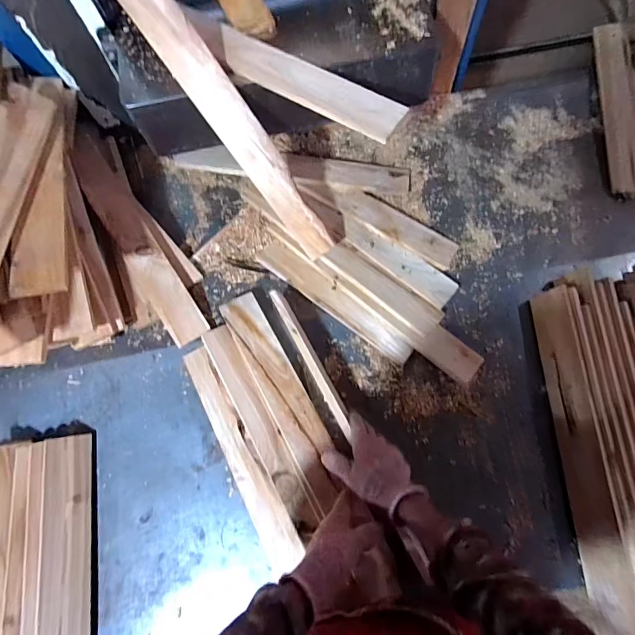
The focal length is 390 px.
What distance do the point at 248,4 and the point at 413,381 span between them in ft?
2.34

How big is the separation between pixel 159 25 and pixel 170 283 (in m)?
0.41

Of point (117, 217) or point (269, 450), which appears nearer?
point (269, 450)

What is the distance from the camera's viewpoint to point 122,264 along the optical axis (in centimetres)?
77.4

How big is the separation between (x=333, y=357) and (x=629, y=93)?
88.5cm

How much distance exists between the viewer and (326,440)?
66.7 centimetres

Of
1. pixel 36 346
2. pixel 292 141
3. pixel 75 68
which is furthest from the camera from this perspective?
pixel 292 141

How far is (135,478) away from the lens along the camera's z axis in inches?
28.13

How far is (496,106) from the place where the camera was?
0.87 meters

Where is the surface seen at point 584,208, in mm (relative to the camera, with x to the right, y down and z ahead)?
(567, -232, 796)

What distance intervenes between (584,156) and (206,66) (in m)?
0.80

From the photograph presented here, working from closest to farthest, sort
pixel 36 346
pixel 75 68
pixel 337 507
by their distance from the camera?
1. pixel 337 507
2. pixel 36 346
3. pixel 75 68

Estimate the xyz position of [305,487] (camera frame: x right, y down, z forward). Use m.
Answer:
(-0.017, 0.271, 0.641)

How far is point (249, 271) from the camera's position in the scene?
2.631 ft

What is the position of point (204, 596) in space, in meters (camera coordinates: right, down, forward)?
(-0.179, 0.443, 0.652)

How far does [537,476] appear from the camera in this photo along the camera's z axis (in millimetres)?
647

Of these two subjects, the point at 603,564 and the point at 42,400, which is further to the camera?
the point at 42,400

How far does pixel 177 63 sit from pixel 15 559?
79.5 centimetres

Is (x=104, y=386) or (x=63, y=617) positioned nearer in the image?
(x=63, y=617)

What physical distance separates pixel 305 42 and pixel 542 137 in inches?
22.77

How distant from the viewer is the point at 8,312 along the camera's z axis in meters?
0.61

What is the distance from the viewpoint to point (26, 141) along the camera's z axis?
63.5 centimetres

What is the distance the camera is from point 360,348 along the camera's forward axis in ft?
2.43
